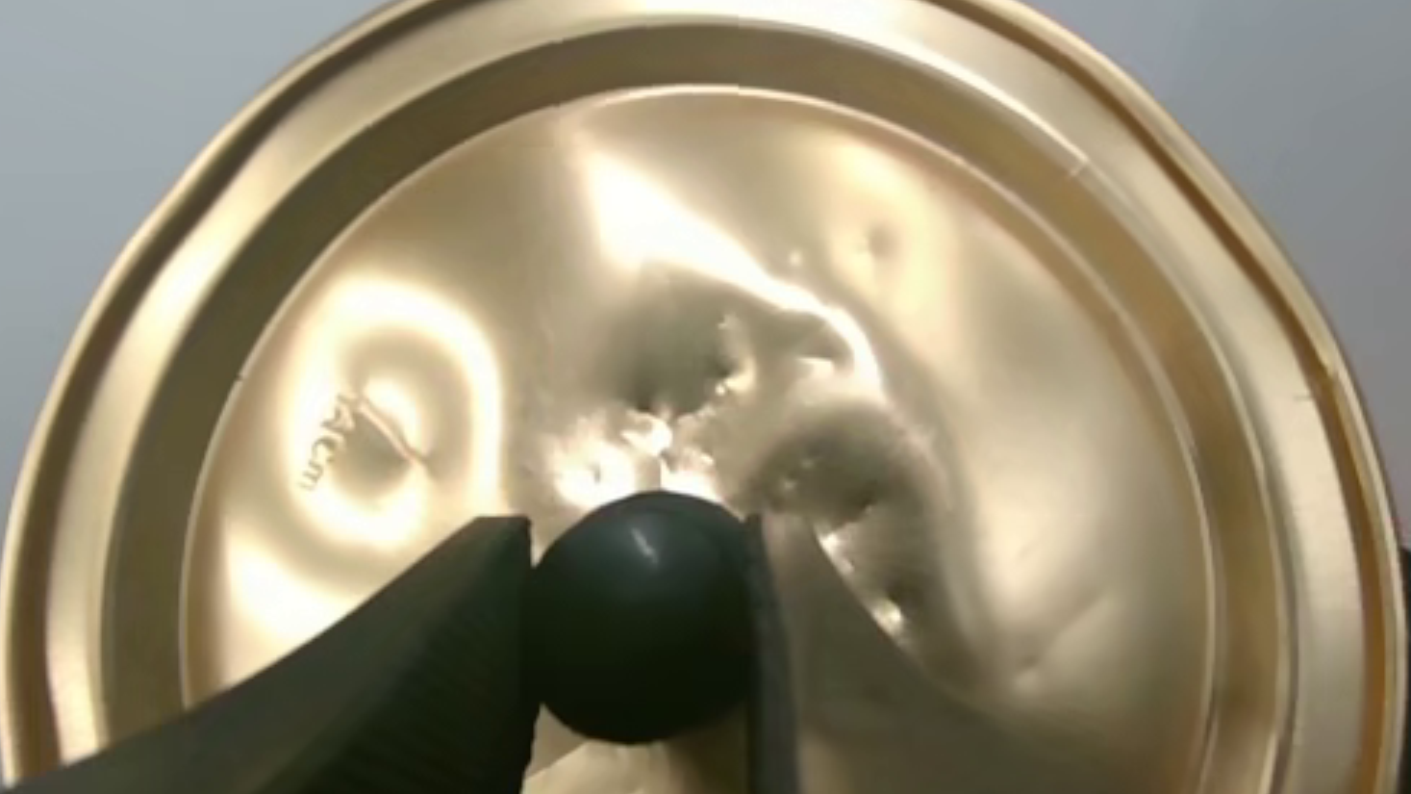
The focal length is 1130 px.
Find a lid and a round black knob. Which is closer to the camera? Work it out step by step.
Lid: pixel (774, 226), depth ≈ 14.5 cm
Round black knob: pixel (639, 616), depth ≈ 11.7 cm
Compare the depths: 11.7 < 14.5
Closer to the camera: round black knob
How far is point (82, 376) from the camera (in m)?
0.14
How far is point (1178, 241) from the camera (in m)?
0.13
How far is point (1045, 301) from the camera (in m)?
0.14
